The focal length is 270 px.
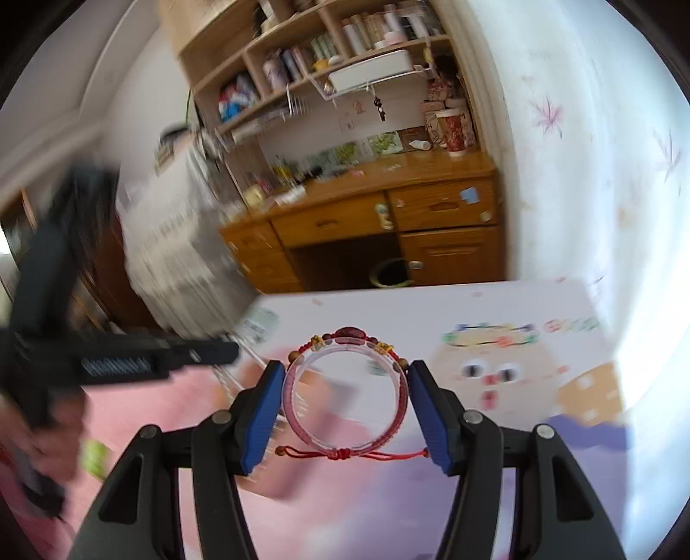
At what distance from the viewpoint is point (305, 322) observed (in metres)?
0.477

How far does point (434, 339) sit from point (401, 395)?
25.3cm

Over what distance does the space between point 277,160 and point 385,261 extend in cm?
84.0

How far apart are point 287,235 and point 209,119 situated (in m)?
0.794

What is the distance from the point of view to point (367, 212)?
834mm

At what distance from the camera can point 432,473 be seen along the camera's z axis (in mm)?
213

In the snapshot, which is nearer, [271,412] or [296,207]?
[271,412]

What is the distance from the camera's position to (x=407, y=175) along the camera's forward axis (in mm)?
746

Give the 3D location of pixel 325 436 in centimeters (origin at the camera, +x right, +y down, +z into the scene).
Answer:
(-2.6, 17.1, 29.0)

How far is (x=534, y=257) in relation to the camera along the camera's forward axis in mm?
390

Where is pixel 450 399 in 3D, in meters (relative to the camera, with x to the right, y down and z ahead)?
(0.036, 0.036, 0.083)

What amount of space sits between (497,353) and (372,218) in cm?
65.6

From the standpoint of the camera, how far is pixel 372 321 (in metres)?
0.417

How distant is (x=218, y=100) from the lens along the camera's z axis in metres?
0.987

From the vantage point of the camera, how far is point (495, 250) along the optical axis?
75.4 cm

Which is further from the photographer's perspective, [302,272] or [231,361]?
[302,272]

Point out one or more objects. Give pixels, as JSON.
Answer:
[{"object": "pink translucent bangle", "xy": [345, 448]}]

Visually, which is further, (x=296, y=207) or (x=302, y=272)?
(x=302, y=272)
